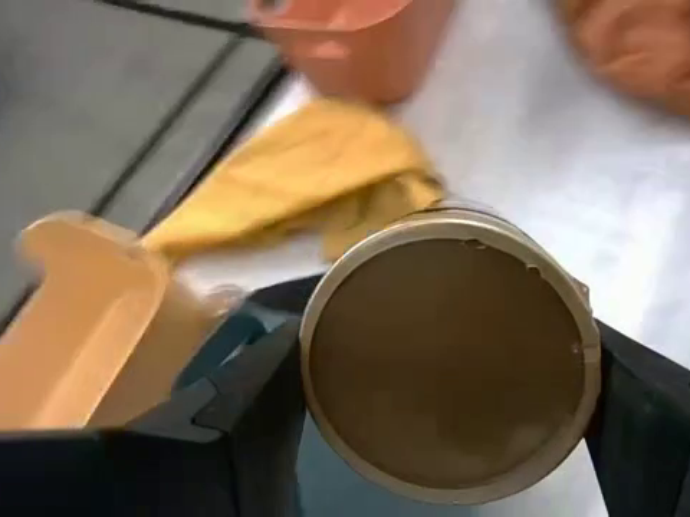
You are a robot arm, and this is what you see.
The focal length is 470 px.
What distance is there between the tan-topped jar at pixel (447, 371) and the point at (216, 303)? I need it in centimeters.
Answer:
roughly 42.2 cm
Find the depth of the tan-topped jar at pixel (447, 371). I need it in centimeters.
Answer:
8.7 cm from the camera.
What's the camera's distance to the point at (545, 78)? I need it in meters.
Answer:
It's 0.480 m away.
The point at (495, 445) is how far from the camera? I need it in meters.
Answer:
I'd say 0.087 m.
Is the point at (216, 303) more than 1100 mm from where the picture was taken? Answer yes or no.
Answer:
No.
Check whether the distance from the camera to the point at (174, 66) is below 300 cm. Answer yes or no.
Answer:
Yes.
